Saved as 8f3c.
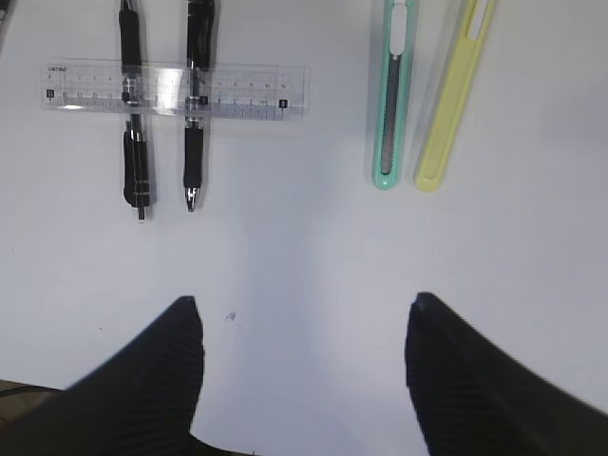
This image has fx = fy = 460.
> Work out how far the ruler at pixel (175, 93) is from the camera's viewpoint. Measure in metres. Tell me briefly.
0.299 m from the camera.
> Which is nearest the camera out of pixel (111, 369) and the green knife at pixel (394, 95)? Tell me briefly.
pixel (111, 369)
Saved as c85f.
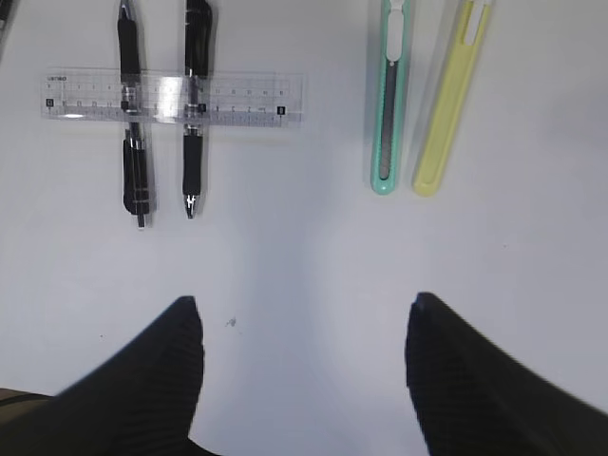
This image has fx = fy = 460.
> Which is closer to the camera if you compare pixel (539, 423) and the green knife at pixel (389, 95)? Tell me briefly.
Pixel (539, 423).
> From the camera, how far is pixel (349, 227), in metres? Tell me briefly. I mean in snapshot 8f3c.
Roughly 0.303 m from the viewpoint.
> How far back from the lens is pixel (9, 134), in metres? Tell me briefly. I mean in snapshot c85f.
Looks like 0.319 m.
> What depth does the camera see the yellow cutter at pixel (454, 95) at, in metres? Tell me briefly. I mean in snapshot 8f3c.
I'd estimate 0.280 m.
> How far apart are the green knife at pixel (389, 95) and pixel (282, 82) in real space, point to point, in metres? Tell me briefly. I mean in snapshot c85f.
Somewhere around 0.067 m.
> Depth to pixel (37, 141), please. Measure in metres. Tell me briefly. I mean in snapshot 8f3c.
Depth: 0.317 m.
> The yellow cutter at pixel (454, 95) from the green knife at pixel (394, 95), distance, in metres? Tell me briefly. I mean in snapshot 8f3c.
Roughly 0.035 m.
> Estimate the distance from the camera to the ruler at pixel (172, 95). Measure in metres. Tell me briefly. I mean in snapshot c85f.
About 0.299 m from the camera.
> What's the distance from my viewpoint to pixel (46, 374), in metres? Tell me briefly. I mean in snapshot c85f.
Maybe 0.338 m.
